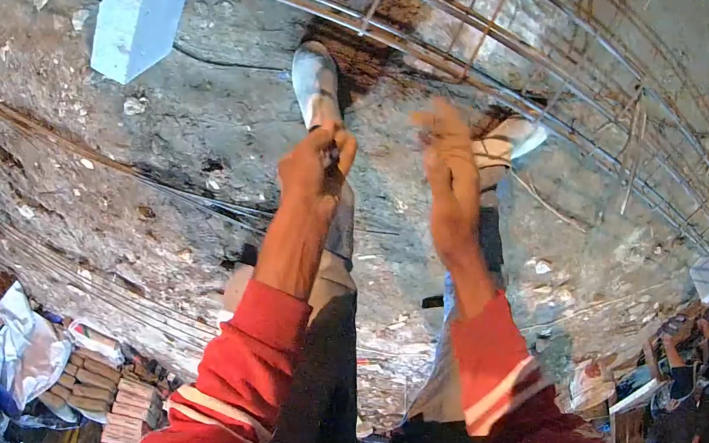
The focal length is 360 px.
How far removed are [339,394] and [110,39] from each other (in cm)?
76.4

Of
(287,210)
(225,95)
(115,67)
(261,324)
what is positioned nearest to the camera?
(261,324)

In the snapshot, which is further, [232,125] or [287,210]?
[232,125]

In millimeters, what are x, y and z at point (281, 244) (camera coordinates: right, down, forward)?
(-74, 24, 363)

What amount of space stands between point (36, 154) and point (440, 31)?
1.57m

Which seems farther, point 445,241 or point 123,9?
point 123,9

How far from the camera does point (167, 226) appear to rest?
1267 millimetres

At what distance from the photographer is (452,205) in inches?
13.75

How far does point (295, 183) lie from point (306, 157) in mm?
32

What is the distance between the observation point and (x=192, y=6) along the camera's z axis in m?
0.65

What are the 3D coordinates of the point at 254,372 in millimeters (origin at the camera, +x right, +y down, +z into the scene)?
(-91, 147, 317)

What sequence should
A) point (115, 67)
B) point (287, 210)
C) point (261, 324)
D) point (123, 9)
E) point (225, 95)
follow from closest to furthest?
1. point (261, 324)
2. point (287, 210)
3. point (123, 9)
4. point (115, 67)
5. point (225, 95)

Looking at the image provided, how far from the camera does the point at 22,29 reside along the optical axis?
0.67 metres

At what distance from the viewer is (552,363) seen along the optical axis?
1.70 m

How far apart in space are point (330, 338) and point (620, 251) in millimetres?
1222

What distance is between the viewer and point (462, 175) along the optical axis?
0.34 metres

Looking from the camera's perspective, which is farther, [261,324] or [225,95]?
[225,95]

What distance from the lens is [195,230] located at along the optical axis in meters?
1.24

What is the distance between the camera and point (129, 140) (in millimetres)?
974

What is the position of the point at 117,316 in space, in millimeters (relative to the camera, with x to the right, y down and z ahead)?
(-1593, 728, 2065)

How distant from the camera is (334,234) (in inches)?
27.55

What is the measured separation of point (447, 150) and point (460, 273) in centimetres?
13.4

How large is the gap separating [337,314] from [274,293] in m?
0.21
